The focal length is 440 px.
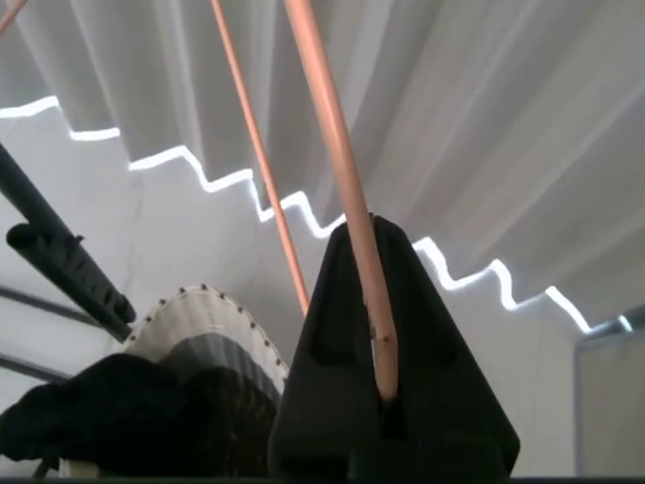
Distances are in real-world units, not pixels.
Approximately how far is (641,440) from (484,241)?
0.566 metres

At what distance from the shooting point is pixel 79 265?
0.443 m

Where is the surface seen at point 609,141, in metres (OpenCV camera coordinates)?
(0.514, -0.180, 0.764)

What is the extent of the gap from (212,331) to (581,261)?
888 millimetres

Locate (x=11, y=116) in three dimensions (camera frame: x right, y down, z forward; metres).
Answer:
(-0.898, -0.363, 1.242)

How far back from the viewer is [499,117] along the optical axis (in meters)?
0.808

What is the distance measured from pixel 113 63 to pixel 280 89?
0.425 metres

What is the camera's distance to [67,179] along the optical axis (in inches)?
47.02

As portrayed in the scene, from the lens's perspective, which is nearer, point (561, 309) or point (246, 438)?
point (246, 438)

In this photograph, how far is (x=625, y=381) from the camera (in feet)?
3.432

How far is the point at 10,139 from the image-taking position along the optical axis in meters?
1.212

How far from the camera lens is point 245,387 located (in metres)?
0.944

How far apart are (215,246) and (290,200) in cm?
24.8

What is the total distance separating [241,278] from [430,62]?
27.86 inches

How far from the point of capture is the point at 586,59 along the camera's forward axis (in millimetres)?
663

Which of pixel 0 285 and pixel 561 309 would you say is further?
pixel 561 309

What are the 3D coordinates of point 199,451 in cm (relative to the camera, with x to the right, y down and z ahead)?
(-27.4, 46.5, 95.8)

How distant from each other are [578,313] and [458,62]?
34.48 inches

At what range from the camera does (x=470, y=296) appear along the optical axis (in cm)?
125.4

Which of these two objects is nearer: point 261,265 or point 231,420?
point 231,420

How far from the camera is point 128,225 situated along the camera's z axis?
1.170 m
